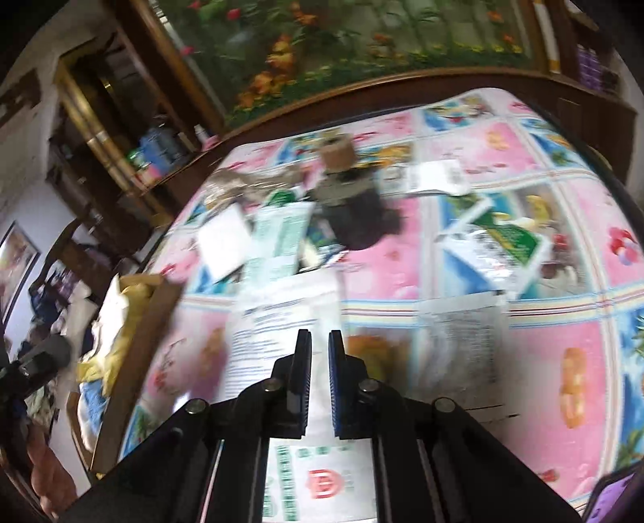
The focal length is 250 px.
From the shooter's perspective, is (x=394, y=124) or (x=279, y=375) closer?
(x=279, y=375)

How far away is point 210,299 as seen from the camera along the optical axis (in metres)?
0.270

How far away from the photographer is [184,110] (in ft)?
3.860

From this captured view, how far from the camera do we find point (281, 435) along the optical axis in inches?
2.66

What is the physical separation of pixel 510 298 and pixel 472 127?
0.918 ft

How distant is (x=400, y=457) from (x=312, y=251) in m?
0.195

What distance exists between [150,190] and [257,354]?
6.806 feet

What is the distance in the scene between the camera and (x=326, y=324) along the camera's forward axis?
0.188 m

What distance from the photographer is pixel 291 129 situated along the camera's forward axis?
1149mm

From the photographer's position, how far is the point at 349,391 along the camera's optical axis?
0.269ft

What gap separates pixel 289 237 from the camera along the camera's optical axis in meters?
0.245

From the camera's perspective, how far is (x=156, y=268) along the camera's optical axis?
39.5 centimetres

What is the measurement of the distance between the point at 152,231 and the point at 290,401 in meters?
3.976

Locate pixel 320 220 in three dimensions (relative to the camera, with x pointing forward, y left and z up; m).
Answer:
(0.248, -0.001, 0.053)

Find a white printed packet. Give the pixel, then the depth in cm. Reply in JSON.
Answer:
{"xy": [281, 322], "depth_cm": 20.7}

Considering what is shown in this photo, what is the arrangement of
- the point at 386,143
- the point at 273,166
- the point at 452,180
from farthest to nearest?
the point at 273,166
the point at 386,143
the point at 452,180

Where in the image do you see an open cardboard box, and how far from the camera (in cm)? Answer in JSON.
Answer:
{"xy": [160, 297], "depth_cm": 27.7}

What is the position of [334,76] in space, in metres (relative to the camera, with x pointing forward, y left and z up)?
(0.918, -0.072, 0.945)

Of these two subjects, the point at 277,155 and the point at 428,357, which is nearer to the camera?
the point at 428,357
